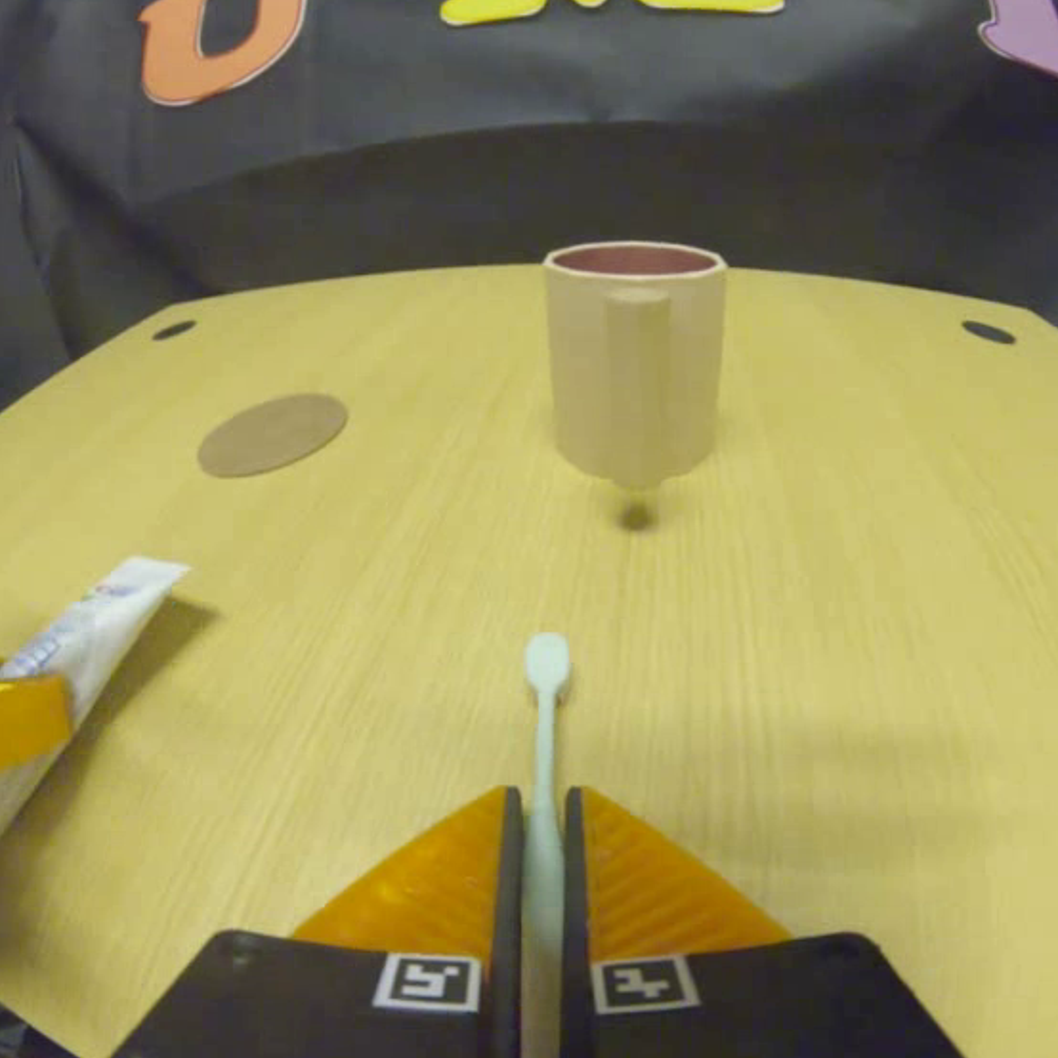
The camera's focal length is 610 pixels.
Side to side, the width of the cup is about 2.8 in.
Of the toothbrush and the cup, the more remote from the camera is the cup.
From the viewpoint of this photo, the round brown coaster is 13.0 in away.
